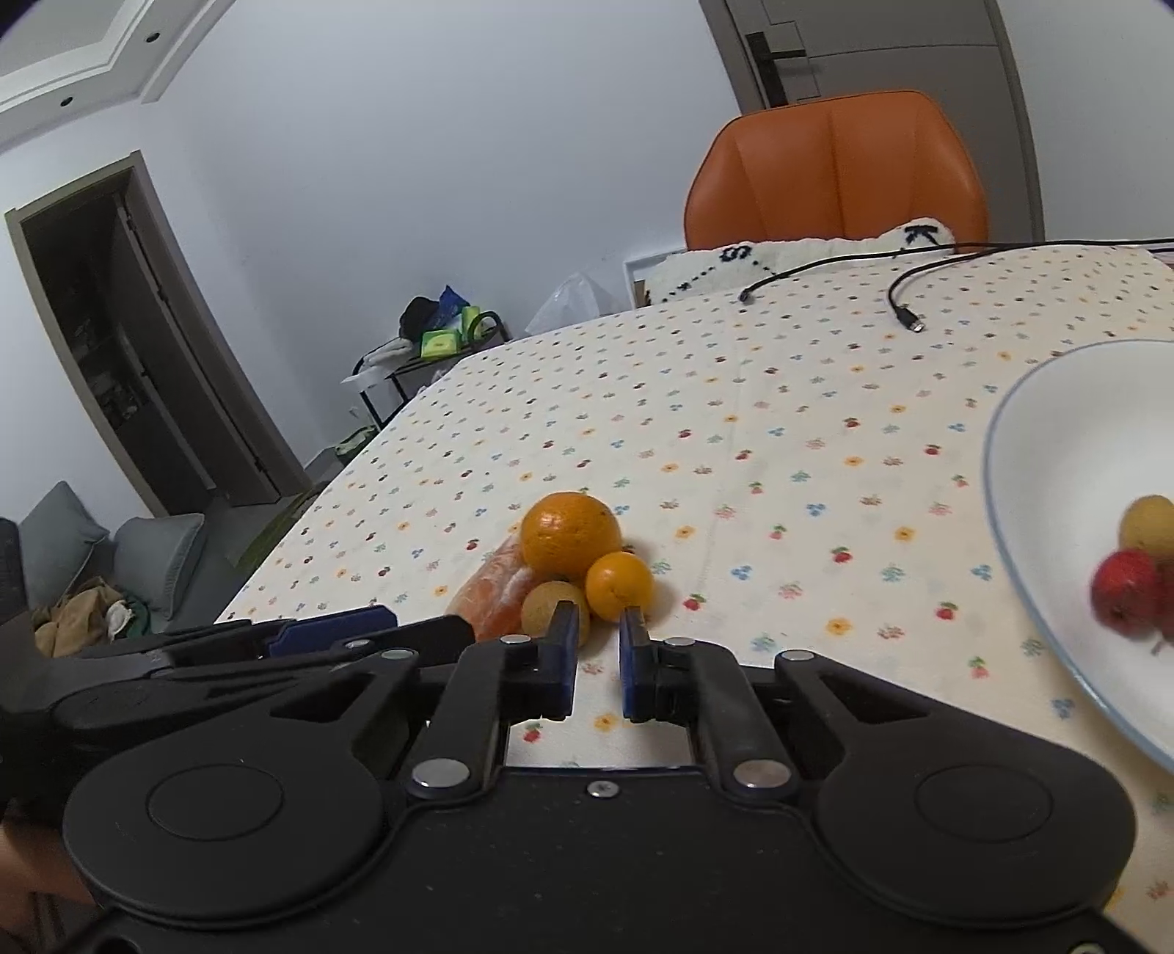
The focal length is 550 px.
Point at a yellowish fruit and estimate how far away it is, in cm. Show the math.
Location: (617, 577)
Endpoints: (586, 595), (652, 576)
Size in pixels = √((652 − 586)² + (595 − 576)²) = 69 px
Physical size ≈ 2.4 cm
Distance = focal length × physical size ÷ size in pixels = 550 × 2.4 ÷ 69 = 19.1 cm
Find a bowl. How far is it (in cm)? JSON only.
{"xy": [1054, 485], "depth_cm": 14.2}
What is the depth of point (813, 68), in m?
1.10
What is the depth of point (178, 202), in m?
1.81
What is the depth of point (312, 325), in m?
2.12
